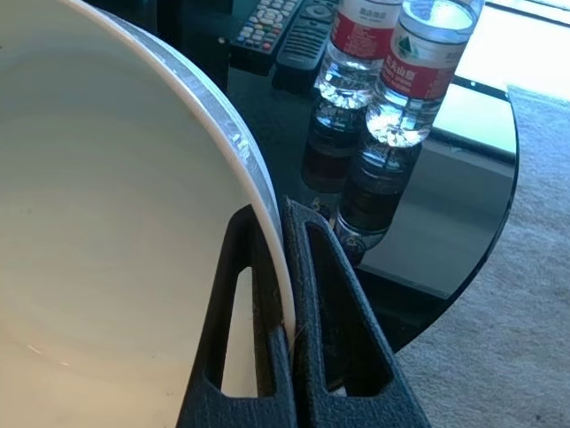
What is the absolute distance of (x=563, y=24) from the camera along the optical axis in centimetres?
178.3

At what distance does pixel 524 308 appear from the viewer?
1.039m

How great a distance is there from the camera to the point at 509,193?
22.14 inches

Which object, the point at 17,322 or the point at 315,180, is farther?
the point at 315,180

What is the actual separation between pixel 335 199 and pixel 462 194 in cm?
12.2

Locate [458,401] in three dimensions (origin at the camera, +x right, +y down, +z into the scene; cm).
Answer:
(26.6, 29.2, 89.4)

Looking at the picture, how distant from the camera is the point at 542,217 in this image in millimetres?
1204

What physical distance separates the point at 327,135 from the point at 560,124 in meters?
1.058

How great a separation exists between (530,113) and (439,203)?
3.426ft

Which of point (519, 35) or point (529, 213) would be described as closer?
point (529, 213)

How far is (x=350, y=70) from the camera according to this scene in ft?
1.894

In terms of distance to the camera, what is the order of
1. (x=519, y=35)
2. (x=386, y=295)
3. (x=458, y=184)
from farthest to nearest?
(x=519, y=35) > (x=458, y=184) > (x=386, y=295)

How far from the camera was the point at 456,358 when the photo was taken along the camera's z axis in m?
0.955

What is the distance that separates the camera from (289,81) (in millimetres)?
635

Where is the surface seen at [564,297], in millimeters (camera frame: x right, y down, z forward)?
(501, 153, 1069)

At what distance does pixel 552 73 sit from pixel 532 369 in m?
0.938

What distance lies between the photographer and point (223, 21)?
0.702 meters
